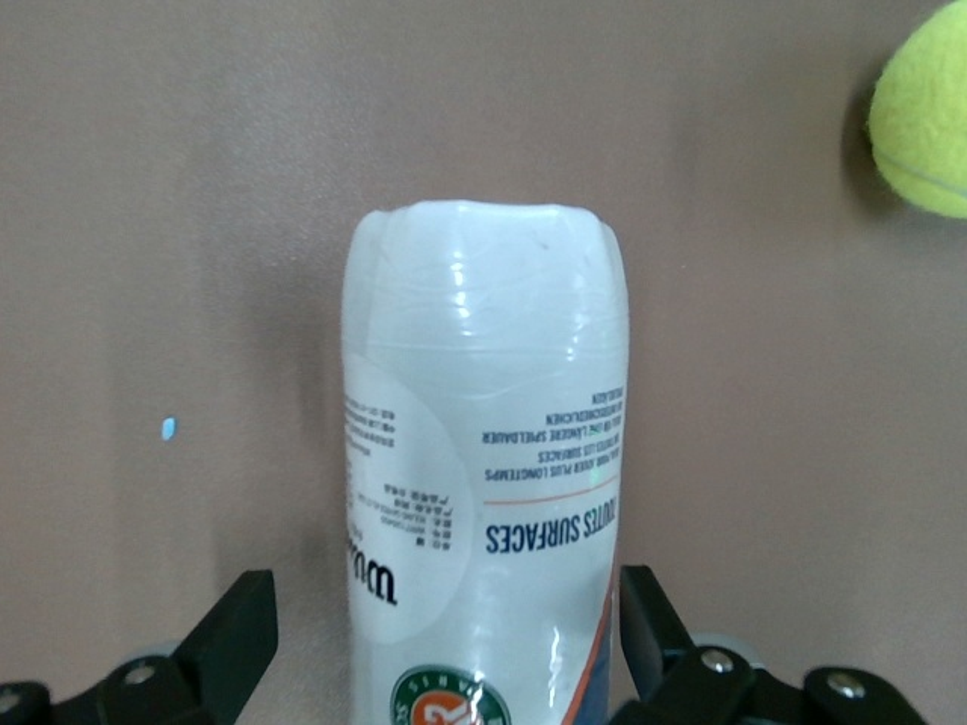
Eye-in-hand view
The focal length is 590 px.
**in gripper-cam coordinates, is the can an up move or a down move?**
Up.

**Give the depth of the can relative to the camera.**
4.9 inches.

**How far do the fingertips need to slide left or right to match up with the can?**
Right by 0.4 inches.

